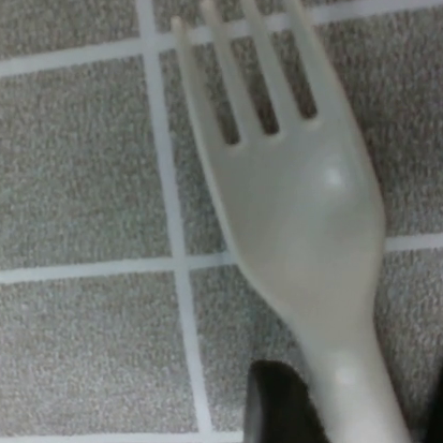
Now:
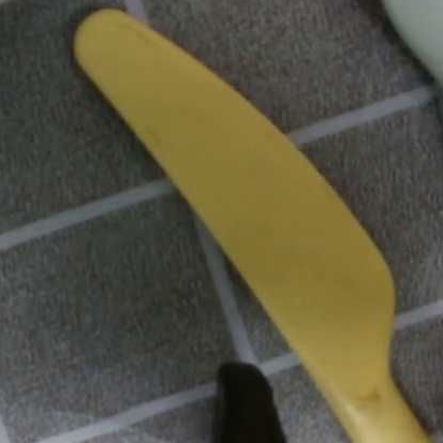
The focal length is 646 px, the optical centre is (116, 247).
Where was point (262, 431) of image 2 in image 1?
on the gripper
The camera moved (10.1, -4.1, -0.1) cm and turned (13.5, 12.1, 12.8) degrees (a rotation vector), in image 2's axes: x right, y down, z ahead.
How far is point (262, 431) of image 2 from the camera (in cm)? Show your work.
In image 1: it moves with the camera, so can't triangulate
Depth ~ 8.5 cm
